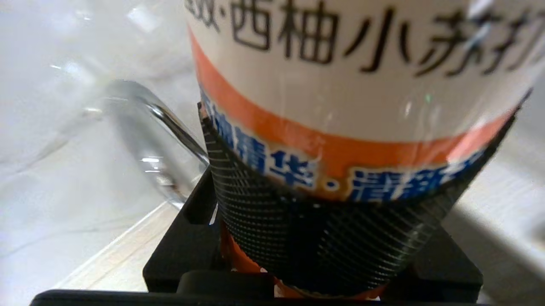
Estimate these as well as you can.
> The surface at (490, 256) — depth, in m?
0.386 m
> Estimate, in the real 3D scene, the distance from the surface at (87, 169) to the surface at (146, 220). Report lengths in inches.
6.3 in
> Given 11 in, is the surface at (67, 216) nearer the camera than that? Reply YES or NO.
NO
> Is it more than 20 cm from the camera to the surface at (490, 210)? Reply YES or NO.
YES
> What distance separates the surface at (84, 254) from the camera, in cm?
49.6 cm
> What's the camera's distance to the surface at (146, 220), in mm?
525 mm
